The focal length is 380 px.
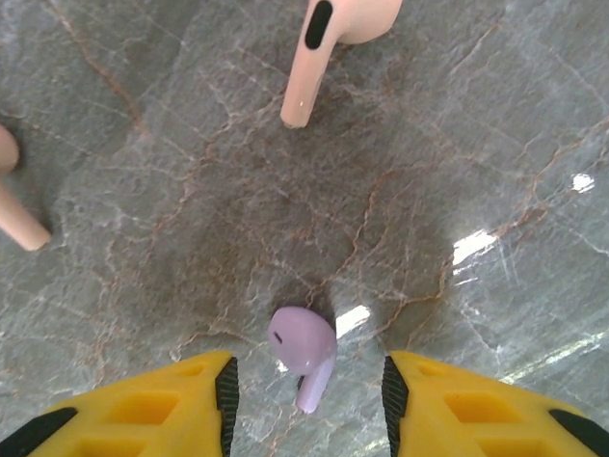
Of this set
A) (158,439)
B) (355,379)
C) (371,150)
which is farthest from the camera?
(355,379)

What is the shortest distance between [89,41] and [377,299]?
0.284 feet

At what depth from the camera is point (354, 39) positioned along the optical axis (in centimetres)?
7.0

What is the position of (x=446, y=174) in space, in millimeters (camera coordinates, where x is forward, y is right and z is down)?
(83, 31, -12)

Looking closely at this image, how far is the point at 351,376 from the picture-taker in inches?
4.07

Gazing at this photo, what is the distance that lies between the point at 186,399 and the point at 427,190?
2.55 inches

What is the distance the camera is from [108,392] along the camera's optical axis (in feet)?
0.229

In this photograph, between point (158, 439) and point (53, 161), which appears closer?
point (158, 439)

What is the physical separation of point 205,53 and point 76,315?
7.7 centimetres

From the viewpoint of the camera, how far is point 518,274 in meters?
0.090

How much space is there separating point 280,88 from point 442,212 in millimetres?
45

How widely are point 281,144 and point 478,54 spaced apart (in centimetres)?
4.4

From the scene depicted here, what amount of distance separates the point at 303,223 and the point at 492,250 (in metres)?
0.045

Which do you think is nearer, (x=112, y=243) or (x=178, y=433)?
(x=178, y=433)

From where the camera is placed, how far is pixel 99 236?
9.4 cm

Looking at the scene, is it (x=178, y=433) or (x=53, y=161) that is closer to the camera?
(x=178, y=433)

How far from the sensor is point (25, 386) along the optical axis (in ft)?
0.371

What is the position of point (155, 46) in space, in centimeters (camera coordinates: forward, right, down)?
(7.8, -3.1, -3.8)

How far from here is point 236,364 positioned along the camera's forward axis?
3.72 inches

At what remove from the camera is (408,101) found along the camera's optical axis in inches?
3.07

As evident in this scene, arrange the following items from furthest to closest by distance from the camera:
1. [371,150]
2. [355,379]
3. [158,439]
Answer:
[355,379], [371,150], [158,439]

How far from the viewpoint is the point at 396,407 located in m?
0.082

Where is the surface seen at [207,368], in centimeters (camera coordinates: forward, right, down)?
(8.0, -2.0, 3.0)
